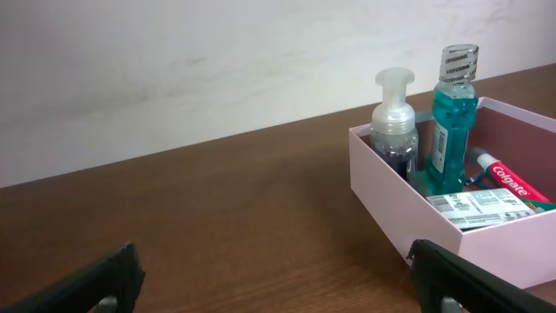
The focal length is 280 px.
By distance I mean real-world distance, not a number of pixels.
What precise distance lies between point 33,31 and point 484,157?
74.0 cm

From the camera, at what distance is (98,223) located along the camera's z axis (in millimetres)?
428

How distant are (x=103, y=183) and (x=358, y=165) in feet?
1.56

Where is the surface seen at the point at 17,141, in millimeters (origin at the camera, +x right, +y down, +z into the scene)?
(-529, -32, 566)

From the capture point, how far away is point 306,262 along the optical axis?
30.4 centimetres

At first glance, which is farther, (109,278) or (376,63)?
(376,63)

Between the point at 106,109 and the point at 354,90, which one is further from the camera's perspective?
the point at 354,90

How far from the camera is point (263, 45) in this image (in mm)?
563

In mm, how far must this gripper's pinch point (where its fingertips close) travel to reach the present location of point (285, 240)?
250

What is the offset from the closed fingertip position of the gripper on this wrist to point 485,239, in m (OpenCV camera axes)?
(0.144, 0.024, 0.099)

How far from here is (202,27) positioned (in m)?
0.53

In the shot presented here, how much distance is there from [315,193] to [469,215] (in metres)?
0.18

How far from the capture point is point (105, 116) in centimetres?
57.2

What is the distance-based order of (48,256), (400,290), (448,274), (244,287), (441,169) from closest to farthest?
(448,274), (400,290), (244,287), (441,169), (48,256)

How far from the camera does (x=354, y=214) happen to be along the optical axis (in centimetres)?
35.4

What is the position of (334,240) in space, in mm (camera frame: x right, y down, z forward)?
(64, 96, 324)

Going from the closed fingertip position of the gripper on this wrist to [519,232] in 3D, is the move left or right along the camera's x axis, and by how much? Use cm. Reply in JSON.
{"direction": "right", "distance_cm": 17.1}

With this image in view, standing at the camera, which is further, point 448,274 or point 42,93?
point 42,93

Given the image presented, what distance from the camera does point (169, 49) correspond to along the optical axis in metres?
0.54

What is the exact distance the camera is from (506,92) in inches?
23.15

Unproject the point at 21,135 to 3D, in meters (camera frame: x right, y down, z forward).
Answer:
(-0.519, -0.044, 0.562)

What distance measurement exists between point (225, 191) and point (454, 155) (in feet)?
1.03

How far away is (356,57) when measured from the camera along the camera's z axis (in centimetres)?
60.5

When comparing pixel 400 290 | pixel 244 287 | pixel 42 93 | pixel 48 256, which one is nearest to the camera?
pixel 400 290

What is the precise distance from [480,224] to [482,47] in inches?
21.78

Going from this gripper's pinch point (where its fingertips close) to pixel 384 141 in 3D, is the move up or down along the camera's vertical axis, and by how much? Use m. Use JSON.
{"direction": "up", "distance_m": 0.050}

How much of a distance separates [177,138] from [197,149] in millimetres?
59
